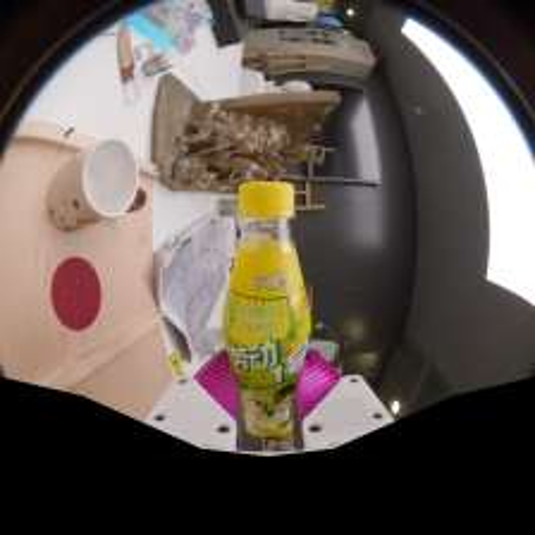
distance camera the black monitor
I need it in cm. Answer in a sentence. The photo places the black monitor at a depth of 199.4 centimeters.
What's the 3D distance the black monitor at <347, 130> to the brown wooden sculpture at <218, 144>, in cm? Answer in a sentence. As the crow flies, the black monitor at <347, 130> to the brown wooden sculpture at <218, 144> is 240.4 centimeters.
